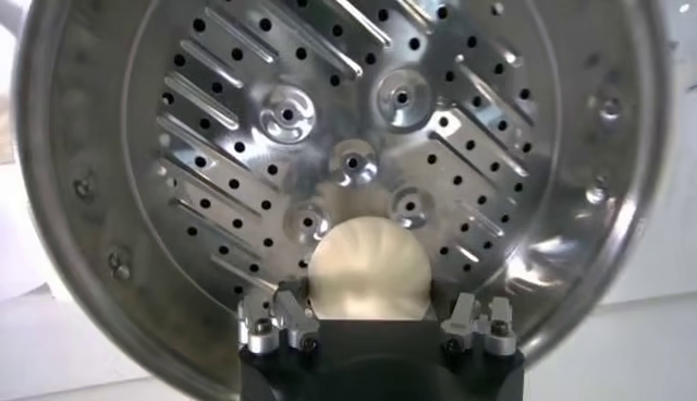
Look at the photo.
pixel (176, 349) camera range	8.0 inches
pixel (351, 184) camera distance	9.6 inches
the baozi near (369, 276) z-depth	9.2 inches
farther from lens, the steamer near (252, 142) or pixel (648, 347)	pixel (648, 347)
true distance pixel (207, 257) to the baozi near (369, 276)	4.5 inches
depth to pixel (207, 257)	9.9 inches
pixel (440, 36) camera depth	8.5 inches
